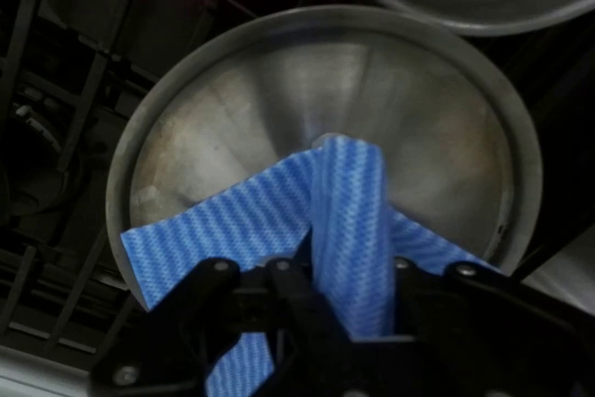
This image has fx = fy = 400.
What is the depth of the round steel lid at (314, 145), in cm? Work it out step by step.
Actual span ≈ 18.2 cm
Edge pixels: (113, 160), (533, 129)
Apparent span = √((533 − 113)² + (160 − 129)²) = 421 px
Depth = focal length × actual span ÷ apparent span = 400 × 18.2 ÷ 421 = 17.3 cm
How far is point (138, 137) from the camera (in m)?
0.180
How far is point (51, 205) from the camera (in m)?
0.383
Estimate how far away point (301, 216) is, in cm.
15.6
